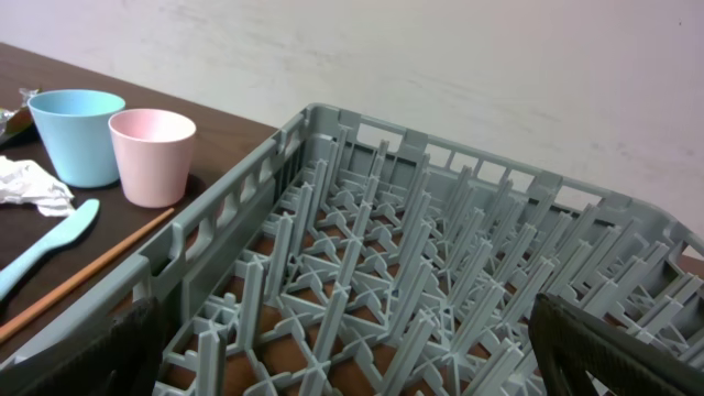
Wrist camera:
Which way should the camera pan to push the light blue cup further from the centre of the view, right or left?
Right
Which side of the light blue cup do I put my fingers on to slide it farther from the gripper, left or right, in the camera view?
Right
